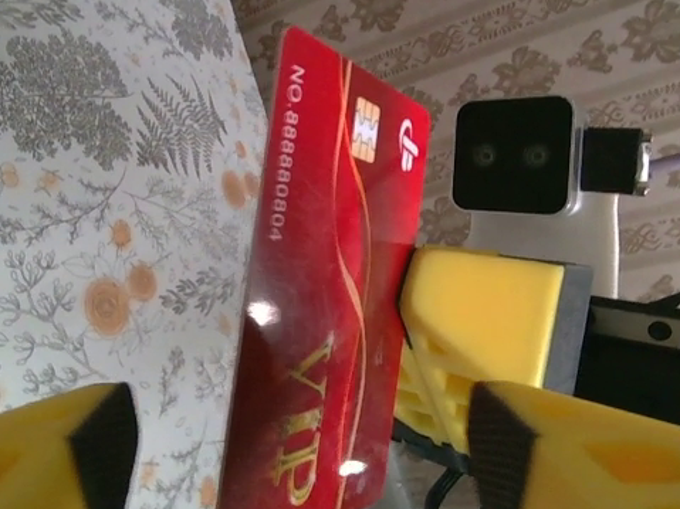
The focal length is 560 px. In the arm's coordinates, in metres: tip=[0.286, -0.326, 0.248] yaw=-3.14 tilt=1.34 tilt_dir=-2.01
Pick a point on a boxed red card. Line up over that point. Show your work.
Boxed red card: at (348, 139)
Spot straight below the gripper: (302, 407)
Error right in the picture ≈ -0.016 m (measured in the arm's xy plane; from this camera angle, the point appears right of the landing spot)
Error up in the picture ≈ 0.039 m
Picture right, in the arm's axes = (cos(yaw), sin(yaw)) = (cos(-3.14), sin(-3.14)) = (-1.000, -0.002)
Picture up, in the arm's axes = (-sin(yaw), cos(yaw)) = (0.002, -1.000)
Move = error right * picture right + error up * picture up = -0.016 * (-1.000, -0.002) + 0.039 * (0.002, -1.000) = (0.016, -0.039) m
Target = tip + move = (0.286, -0.326) + (0.016, -0.039) = (0.302, -0.365) m
Distance to move = sqrt(0.016^2 + (-0.039)^2) = 0.042 m
Already lined up (within 0.02 m)? 0.042 >= 0.02, so no
